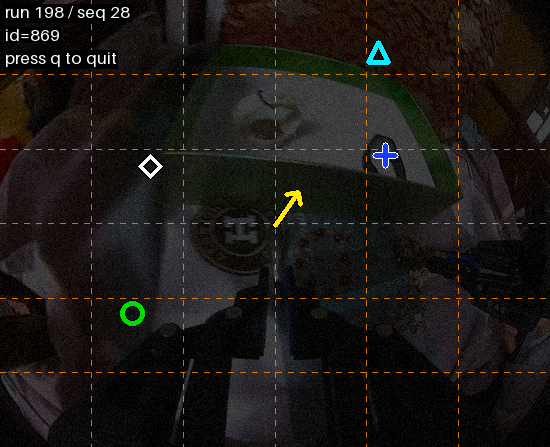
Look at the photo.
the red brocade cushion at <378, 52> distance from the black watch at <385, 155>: 5.8 inches
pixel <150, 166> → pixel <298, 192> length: 5.1 inches
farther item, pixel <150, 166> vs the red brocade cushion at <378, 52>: the red brocade cushion at <378, 52>
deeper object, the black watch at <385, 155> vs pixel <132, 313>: the black watch at <385, 155>
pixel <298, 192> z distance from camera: 6.5 inches
